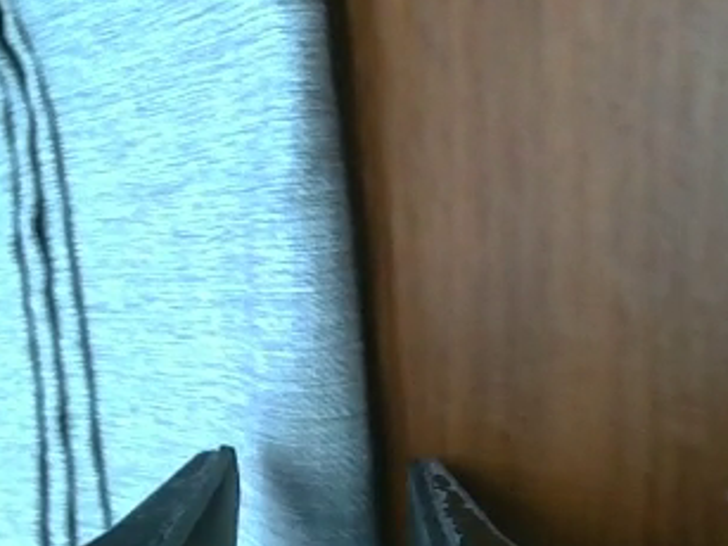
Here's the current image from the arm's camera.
Which object, pixel x=693, y=402 or pixel x=65, y=447, has more distance to the camera?
Answer:
Pixel x=65, y=447
Give me the range from the camera to pixel x=582, y=195.
Answer:
13.2 cm
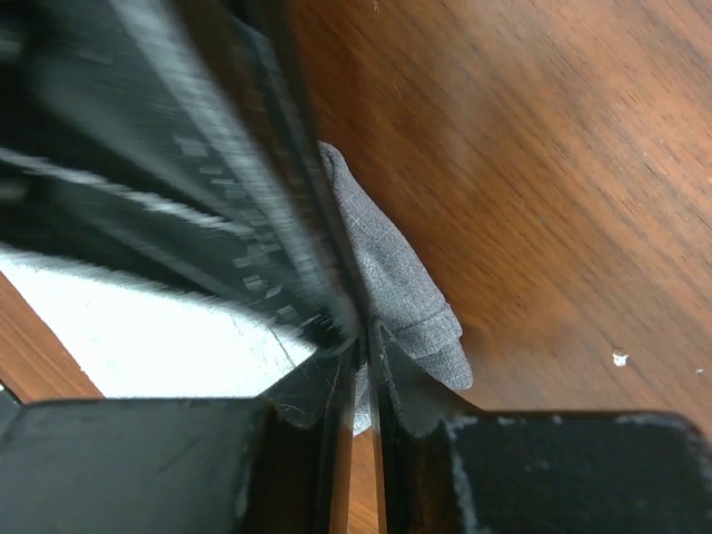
Which object, pixel x=557, y=377 or pixel x=136, y=334, has more distance to the camera?
Answer:
Pixel x=136, y=334
Give me the range from the camera to pixel x=59, y=263.
Answer:
8.4 cm
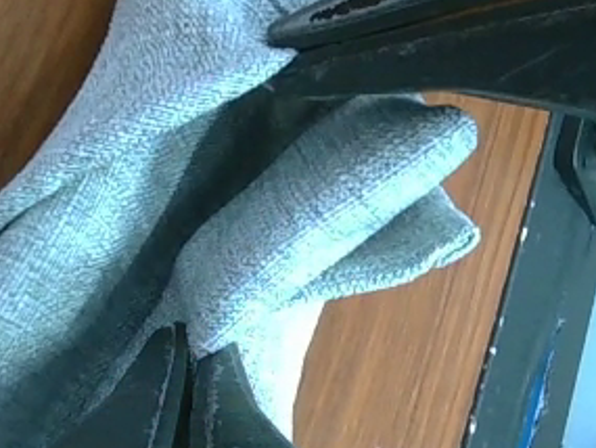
Which object, pixel x=241, y=260 or pixel x=546, y=356, has more distance to the camera?
Answer:
Pixel x=546, y=356
Give me the range from the camera to pixel x=404, y=3.
Answer:
11.2 cm
